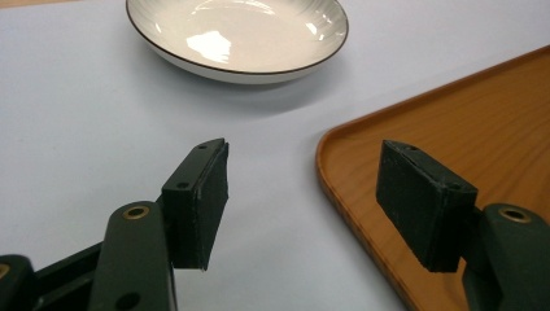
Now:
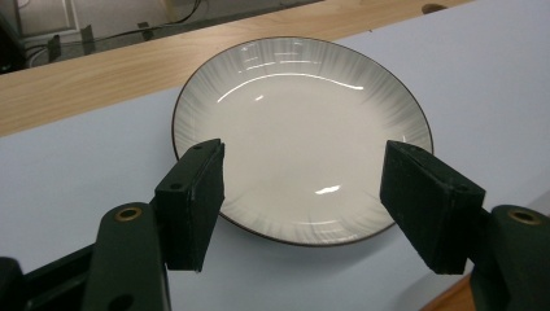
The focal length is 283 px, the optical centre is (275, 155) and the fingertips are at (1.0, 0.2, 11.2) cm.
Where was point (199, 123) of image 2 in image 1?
[157, 12]
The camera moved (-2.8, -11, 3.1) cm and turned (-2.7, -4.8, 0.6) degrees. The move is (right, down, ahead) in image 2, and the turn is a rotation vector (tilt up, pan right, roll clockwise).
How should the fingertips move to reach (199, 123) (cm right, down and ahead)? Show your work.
In image 1: (157, 12)
Lens distortion: small
Without the rotation = (157, 12) rotated by (2.7, 4.8, -0.6) degrees = (180, 1)
Disparity in y = 1 - 123 = -122 px
Pixels from centre = 1 - 155 = -154 px
Depth = (focal length * move down - pixels from centre * move ahead) / disparity = (283 * (-11) - (-154) * 3.1) / (-122) = (-3113 - (-477.4)) / (-122) = -2635.6 / (-122) = 21.6 cm
Right of the camera = (x - centre x) * depth / focal length = (199 - 275) * 21.6 / 283 = -5.8 cm
Down from the camera = (y - centre y) * depth / focal length = (123 - 155) * 21.6 / 283 = -2.4 cm
From the fingertips = (right, down, depth) - fingertips = (-5.8, -2.4, 21.6) - (1.0, 0.2, 11.2) = (-6.8, -2.6, 10.4) cm
Between the fingers? no
